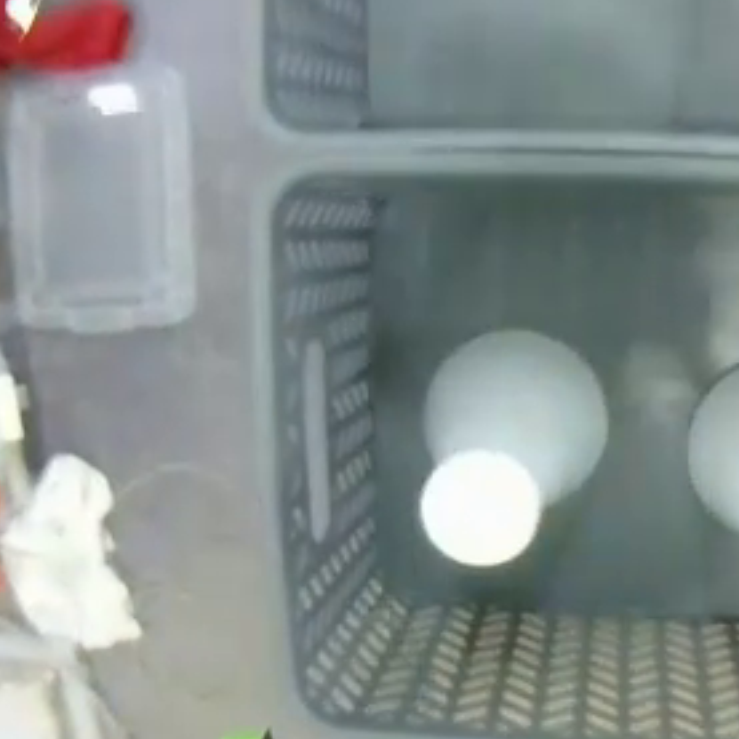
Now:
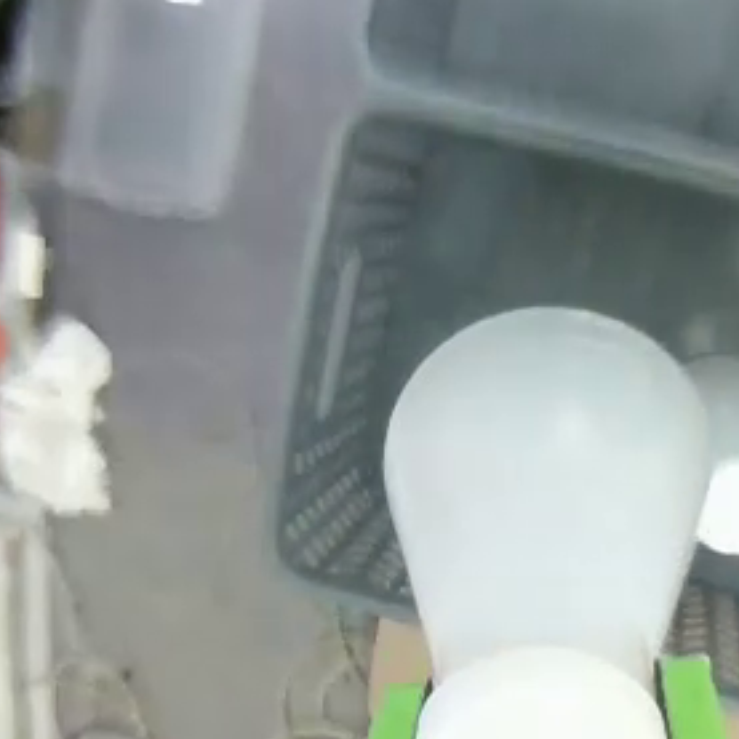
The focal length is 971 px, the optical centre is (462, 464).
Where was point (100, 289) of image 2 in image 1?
[82, 418]
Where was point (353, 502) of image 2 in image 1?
[380, 620]
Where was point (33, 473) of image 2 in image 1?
[56, 614]
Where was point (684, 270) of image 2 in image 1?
[691, 277]
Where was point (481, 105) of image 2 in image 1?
[418, 140]
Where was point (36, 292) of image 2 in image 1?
[17, 433]
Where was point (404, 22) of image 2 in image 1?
[311, 66]
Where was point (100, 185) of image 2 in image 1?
[59, 312]
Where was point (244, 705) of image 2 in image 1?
out of view
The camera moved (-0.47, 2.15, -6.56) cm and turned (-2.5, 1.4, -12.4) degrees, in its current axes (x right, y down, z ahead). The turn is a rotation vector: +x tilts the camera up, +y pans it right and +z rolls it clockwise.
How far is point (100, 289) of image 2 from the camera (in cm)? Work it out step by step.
Match in image 1: (82, 418)
Lens distortion: too large to triangulate
Depth by eye ≈ 150.7 cm
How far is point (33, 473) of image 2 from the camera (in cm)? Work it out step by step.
Match in image 1: (56, 614)
Lens distortion: too large to triangulate
Depth by eye ≈ 158.8 cm
